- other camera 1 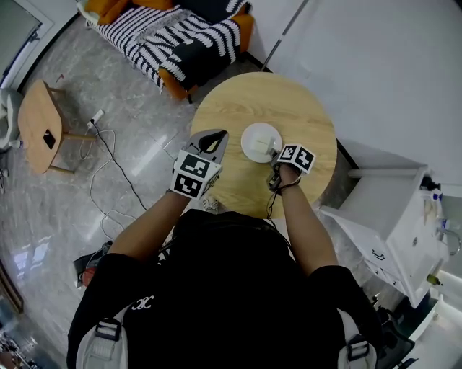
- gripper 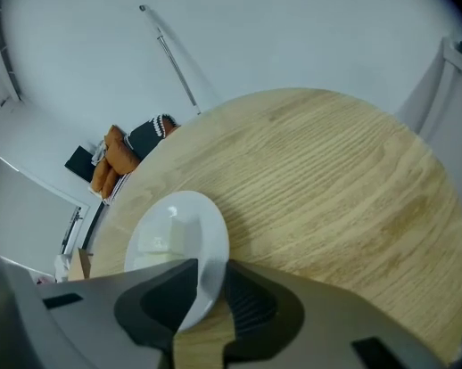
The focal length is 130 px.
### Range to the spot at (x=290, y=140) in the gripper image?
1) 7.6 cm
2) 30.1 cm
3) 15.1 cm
3) 15.1 cm

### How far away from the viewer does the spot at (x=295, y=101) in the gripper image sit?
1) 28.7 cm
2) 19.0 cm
2) 19.0 cm

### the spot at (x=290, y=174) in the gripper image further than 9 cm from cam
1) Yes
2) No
1) Yes

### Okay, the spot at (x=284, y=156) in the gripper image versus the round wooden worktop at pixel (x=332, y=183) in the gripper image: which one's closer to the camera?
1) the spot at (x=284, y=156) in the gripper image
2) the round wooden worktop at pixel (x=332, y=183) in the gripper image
2) the round wooden worktop at pixel (x=332, y=183) in the gripper image

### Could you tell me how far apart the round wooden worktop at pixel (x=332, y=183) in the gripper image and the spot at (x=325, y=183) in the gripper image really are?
0.5 cm

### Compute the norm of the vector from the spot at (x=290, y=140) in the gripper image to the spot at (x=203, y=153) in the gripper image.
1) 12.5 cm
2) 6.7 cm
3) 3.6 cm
1) 12.5 cm

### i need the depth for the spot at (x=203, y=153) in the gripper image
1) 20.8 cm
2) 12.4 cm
1) 20.8 cm

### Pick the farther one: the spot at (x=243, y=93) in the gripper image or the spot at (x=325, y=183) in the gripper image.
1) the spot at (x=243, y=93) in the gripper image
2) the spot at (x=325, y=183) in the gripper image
1) the spot at (x=243, y=93) in the gripper image

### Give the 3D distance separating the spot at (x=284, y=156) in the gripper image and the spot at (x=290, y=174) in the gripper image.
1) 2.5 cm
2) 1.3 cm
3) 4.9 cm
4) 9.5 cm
1) 2.5 cm

